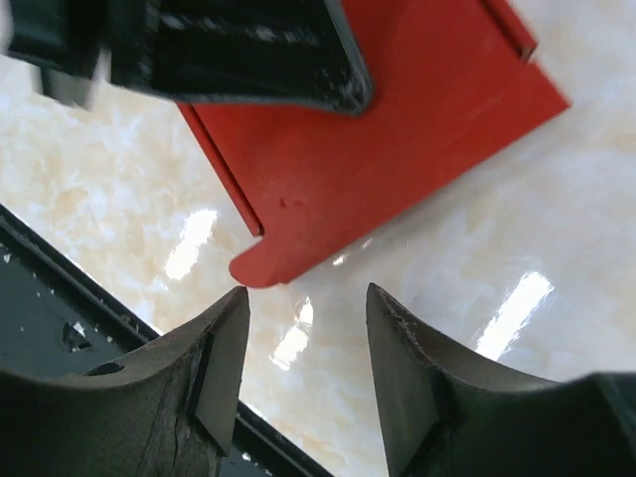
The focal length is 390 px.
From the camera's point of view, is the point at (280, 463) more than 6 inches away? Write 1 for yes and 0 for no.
1
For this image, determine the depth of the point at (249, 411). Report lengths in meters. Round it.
approximately 0.20 meters
